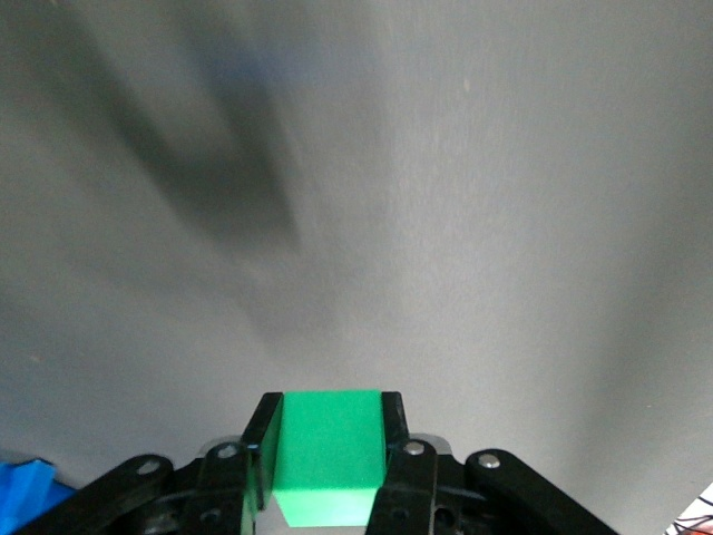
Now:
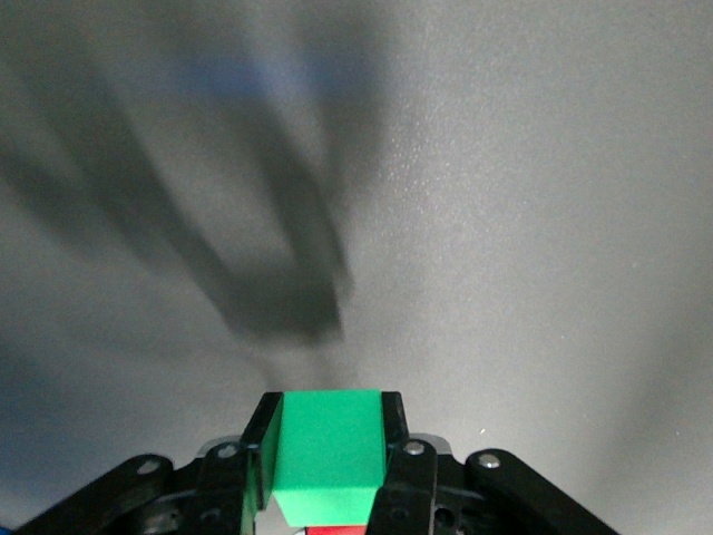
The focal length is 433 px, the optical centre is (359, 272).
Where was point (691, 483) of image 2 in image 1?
[634, 488]
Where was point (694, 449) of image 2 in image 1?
[628, 469]
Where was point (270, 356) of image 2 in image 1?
hidden
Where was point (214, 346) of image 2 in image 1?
hidden
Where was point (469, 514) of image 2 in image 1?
on the gripper
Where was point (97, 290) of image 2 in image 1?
hidden
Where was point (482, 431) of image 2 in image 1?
hidden
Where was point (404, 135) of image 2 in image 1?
[431, 364]
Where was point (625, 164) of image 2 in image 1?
[539, 361]
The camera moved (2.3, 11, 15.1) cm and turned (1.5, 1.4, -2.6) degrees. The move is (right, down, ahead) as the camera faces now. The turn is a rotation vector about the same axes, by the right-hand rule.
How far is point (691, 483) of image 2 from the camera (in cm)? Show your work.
Same point in image 1: (634, 488)
Lens distortion: small
Corrected for the turn = (634, 488) rotated by (-1.5, -1.4, 2.6) degrees = (613, 511)
Parallax in x = 613 − 691 = -78 px
Pixels from centre = 613 − 359 = 254 px
Depth = (focal length × move right − pixels from centre × move ahead) ÷ parallax = (433 × 2.3 − 254 × 15.1) ÷ (-78) = (995.9 − 3835.4) ÷ (-78) = -2839.5 ÷ (-78) = 36.4 cm
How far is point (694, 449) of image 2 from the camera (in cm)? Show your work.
Same point in image 1: (628, 469)
Lens distortion: small
Corrected for the turn = (628, 469) rotated by (-1.5, -1.4, 2.6) degrees = (607, 492)
Parallax in x = 607 − 694 = -87 px
Pixels from centre = 607 − 359 = 248 px
Depth = (focal length × move right − pixels from centre × move ahead) ÷ parallax = (433 × 2.3 − 248 × 15.1) ÷ (-87) = (995.9 − 3744.8) ÷ (-87) = -2748.9 ÷ (-87) = 31.6 cm
